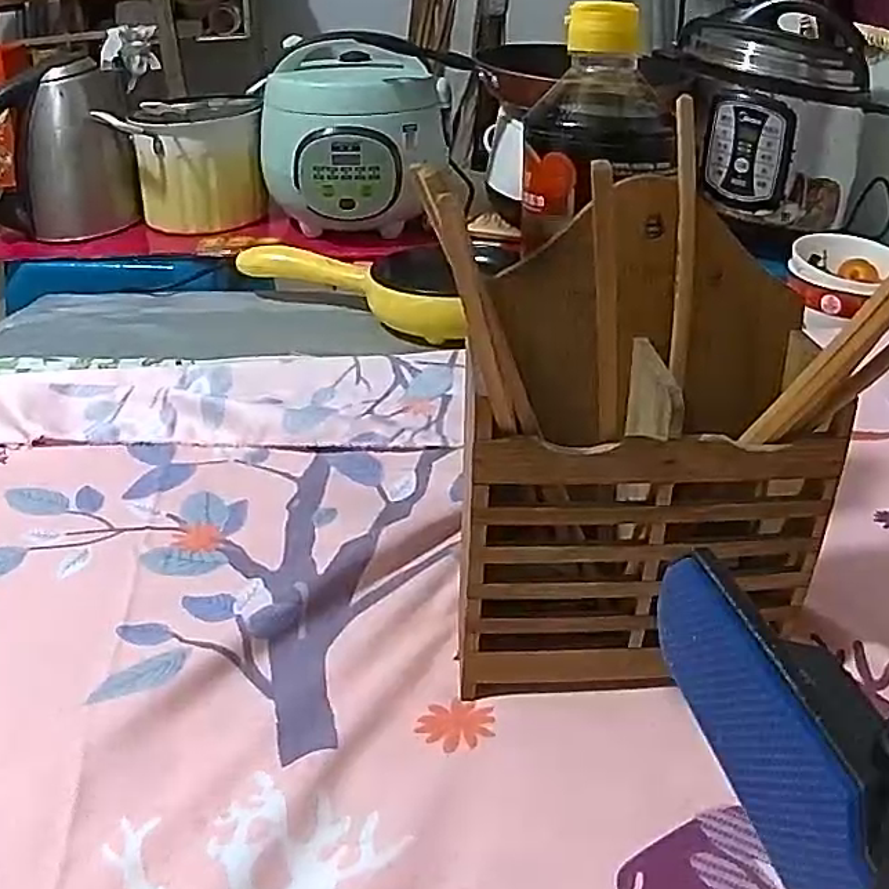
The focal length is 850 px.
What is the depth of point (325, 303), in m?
0.80
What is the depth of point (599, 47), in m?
0.34
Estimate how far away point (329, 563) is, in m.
0.39
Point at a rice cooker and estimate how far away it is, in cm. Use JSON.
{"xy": [351, 115], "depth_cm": 88.6}
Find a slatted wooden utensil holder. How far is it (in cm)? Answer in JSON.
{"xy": [558, 581], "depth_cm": 29.7}
